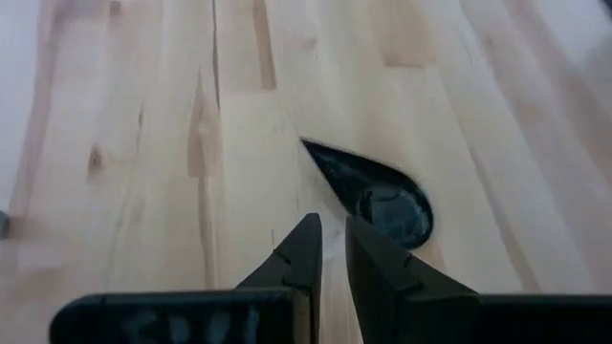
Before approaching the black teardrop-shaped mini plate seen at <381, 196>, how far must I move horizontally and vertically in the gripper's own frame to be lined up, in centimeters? Move 3.6 centimeters to the right and 2.6 centimeters down.
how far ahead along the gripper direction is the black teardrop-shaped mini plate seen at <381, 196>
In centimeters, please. 8.6 centimeters along the approach axis.
